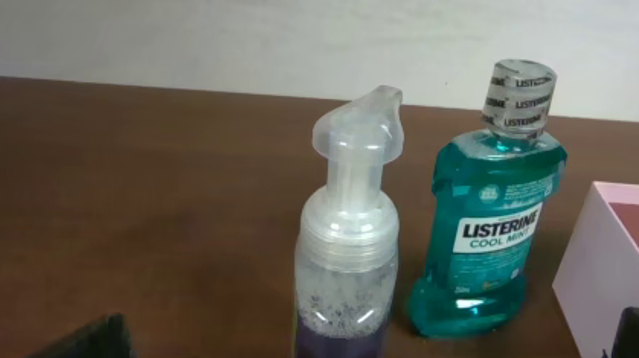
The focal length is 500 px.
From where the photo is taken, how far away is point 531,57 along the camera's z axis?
0.578 meters

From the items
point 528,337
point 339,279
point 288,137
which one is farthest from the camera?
point 288,137

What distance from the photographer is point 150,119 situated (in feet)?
1.824

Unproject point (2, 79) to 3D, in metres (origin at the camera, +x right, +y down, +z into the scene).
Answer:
(-0.373, -0.118, 0.628)

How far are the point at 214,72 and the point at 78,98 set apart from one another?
0.152 m

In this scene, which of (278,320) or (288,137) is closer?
(278,320)

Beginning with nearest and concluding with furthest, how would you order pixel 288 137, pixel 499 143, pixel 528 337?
pixel 499 143, pixel 528 337, pixel 288 137

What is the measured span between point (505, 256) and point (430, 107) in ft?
1.220

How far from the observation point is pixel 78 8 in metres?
0.583

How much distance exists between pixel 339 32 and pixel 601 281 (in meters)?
0.406

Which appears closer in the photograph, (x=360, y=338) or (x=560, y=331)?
(x=360, y=338)

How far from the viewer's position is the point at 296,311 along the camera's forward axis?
0.219 meters

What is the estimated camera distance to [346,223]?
19.5 cm

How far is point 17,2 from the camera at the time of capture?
1.917 feet

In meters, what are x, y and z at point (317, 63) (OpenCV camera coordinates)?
(0.000, -0.140, 0.600)

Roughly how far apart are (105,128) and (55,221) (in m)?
0.157

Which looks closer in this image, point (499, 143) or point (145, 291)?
point (499, 143)

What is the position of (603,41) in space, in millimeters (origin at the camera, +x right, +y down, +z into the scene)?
(346, -167, 561)

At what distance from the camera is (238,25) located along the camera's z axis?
58.2cm

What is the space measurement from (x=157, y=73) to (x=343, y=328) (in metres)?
0.498

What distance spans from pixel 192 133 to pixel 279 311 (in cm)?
26.5

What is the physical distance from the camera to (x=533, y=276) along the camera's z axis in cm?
36.0

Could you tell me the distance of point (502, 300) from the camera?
0.297 m
